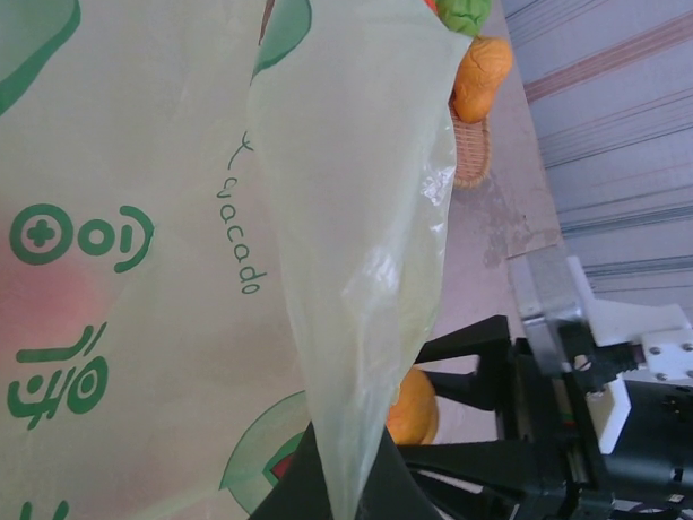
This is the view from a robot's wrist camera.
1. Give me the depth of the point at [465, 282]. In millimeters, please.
Roughly 468 mm.
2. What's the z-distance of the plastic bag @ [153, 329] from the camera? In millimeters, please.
The camera is 258 mm from the plastic bag @ [153, 329].
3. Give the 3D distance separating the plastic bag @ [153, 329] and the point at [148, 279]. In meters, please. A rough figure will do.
Roughly 0.03 m.
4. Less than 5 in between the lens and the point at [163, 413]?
no
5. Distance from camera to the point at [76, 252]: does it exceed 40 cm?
no
